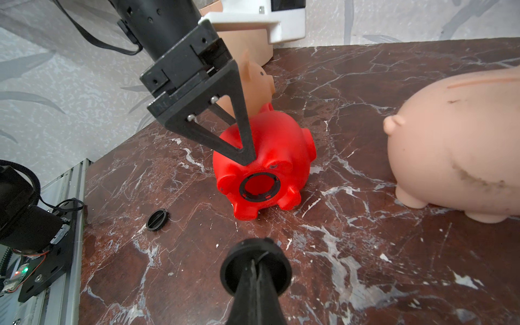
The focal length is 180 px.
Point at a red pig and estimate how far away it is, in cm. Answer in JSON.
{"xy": [264, 157], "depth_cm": 17.7}
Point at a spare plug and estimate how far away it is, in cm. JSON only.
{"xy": [157, 219], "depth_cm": 28.7}
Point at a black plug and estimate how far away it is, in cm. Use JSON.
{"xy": [233, 269], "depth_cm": 9.2}
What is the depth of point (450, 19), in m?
0.351
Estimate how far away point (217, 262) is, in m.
0.214
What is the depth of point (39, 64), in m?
0.464
